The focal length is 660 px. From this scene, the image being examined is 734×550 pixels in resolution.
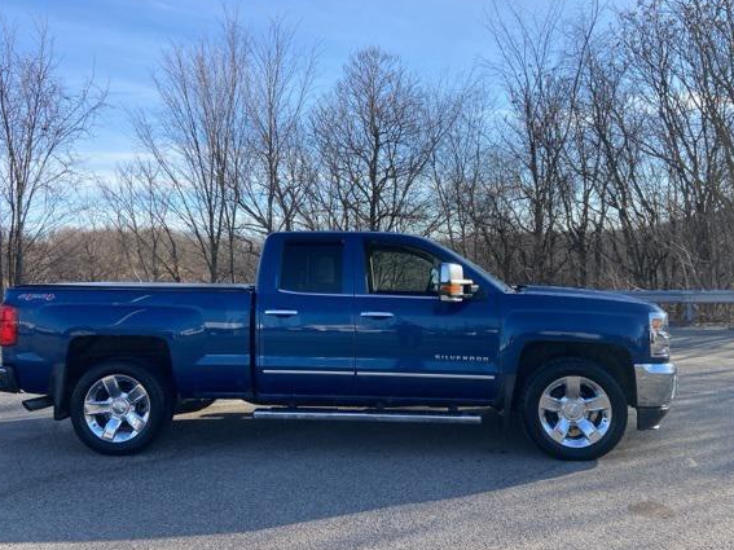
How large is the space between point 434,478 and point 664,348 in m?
2.21

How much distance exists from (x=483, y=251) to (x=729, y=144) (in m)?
8.98

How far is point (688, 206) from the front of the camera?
21.0 metres

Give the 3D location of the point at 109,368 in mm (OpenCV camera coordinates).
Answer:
(-2211, 800, 5607)

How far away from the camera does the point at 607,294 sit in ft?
19.1

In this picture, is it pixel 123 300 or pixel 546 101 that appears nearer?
pixel 123 300

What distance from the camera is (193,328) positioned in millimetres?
5522

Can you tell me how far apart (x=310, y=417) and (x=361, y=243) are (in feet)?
5.10

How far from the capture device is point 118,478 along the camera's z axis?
16.4 feet

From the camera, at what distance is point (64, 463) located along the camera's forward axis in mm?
5395

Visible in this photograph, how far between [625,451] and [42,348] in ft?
16.6

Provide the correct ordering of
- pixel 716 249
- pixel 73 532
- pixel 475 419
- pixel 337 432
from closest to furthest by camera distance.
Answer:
pixel 73 532, pixel 475 419, pixel 337 432, pixel 716 249

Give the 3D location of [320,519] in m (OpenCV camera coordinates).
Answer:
(-0.30, 1.55, 4.17)

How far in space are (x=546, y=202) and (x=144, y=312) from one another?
1972cm

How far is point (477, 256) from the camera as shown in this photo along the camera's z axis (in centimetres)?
2562

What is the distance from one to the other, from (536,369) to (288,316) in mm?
2145

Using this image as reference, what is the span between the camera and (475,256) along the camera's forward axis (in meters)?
25.6

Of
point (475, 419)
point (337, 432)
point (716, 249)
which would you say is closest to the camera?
point (475, 419)

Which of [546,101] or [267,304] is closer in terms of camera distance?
[267,304]

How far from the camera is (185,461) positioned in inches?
214

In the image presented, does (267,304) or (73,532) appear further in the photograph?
(267,304)

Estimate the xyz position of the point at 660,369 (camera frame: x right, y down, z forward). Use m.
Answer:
(2.38, 0.77, 5.35)

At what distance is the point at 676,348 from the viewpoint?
39.1ft
